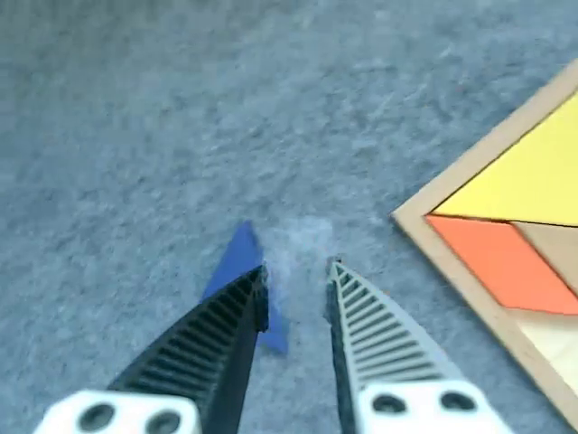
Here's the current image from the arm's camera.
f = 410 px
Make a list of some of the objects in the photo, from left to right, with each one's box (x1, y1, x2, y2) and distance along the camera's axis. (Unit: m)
blue triangle: [201, 221, 288, 354], 0.188 m
wooden puzzle tray: [393, 61, 578, 430], 0.173 m
orange parallelogram: [426, 215, 578, 315], 0.172 m
yellow triangle: [434, 94, 578, 226], 0.172 m

